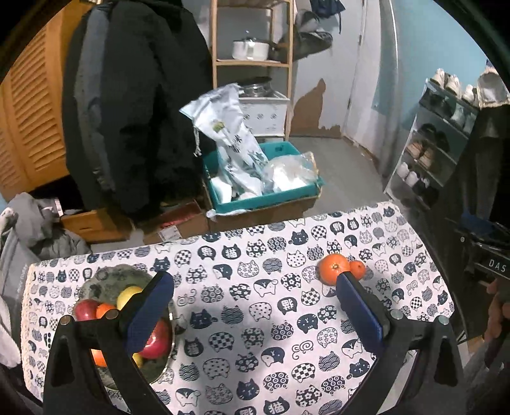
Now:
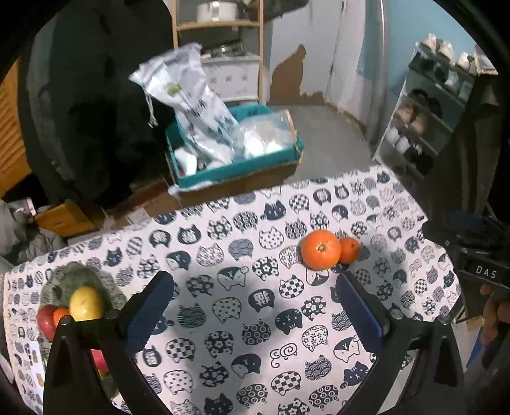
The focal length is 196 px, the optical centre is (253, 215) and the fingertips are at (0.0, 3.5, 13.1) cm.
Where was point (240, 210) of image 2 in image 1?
[273, 236]
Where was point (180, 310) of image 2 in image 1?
[223, 309]
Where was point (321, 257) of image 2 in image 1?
[334, 274]
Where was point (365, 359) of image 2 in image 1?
[367, 357]
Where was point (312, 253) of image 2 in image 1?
[327, 270]
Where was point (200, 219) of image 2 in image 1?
[240, 240]
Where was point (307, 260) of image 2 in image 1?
[324, 276]
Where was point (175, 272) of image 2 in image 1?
[220, 280]
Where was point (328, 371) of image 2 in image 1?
[337, 364]
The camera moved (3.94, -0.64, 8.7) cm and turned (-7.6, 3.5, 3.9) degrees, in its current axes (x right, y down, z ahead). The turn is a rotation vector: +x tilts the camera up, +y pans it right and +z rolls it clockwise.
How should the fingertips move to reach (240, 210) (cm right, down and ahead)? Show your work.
Same point in image 1: (273, 236)
Lens distortion: small
Corrected for the turn = (273, 236) rotated by (7.6, -3.5, -3.9) degrees = (261, 209)
Shift in x = 261 - 240 = 21 px
Pixels from centre = 261 - 253 = 8 px
Depth = (focal length * move right - pixels from centre * move ahead) / shift = (196 * 3.94 - 8 * 8.7) / 21 = (772.24 - 69.6) / 21 = 702.64 / 21 = 33.5 cm
Right of the camera = (x - centre x) * depth / focal length = (240 - 253) * 33.5 / 196 = -2.2 cm
Down from the camera = (y - centre y) * depth / focal length = (210 - 215) * 33.5 / 196 = -0.9 cm
Offset = (right, down, depth) - fingertips = (-2.2, -0.9, 33.5) - (0.0, 3.5, 13.1) = (-2.2, -4.4, 20.4) cm
Between the fingers? no
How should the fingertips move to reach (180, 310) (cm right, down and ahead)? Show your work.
Same point in image 1: (223, 309)
Lens distortion: too large to triangulate
Estimated depth ≈ 23.2 cm
Right of the camera ≈ -10.0 cm
Down from the camera ≈ 12.9 cm
Offset = (right, down, depth) - fingertips = (-10.0, 12.9, 23.2) - (0.0, 3.5, 13.1) = (-10.0, 9.4, 10.1) cm
Between the fingers? no
